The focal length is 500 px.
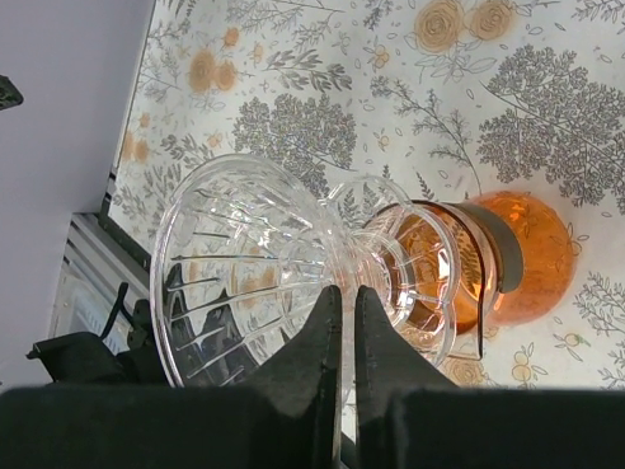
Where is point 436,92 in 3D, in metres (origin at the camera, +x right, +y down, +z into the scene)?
(0.092, -0.105, 0.362)

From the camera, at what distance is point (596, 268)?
0.294 m

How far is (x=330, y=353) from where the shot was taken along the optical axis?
9.4 centimetres

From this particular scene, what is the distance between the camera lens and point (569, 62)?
301mm

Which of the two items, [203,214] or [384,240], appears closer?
[203,214]

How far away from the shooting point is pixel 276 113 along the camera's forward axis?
1.547 ft

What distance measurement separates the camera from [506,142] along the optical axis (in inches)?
12.94

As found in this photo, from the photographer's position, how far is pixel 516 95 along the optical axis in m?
0.323

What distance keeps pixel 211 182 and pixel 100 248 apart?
572 millimetres

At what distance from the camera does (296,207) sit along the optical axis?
171 mm

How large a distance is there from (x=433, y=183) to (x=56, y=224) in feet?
1.947

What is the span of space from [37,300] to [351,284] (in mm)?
765

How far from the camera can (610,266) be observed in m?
0.288

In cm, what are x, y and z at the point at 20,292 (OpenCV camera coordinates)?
(-42.5, 8.6, 75.7)

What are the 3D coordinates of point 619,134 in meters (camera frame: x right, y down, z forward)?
(0.184, -0.060, 0.283)

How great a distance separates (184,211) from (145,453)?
0.169 metres

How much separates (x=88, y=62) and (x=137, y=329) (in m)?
0.350

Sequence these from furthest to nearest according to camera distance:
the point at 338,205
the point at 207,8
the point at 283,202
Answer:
1. the point at 207,8
2. the point at 338,205
3. the point at 283,202

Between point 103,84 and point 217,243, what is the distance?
0.582 m

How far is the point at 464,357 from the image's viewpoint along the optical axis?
354 millimetres

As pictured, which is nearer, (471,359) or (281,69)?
(471,359)

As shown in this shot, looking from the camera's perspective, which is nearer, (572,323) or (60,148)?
(572,323)

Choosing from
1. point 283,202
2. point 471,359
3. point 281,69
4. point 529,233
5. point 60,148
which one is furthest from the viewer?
point 60,148
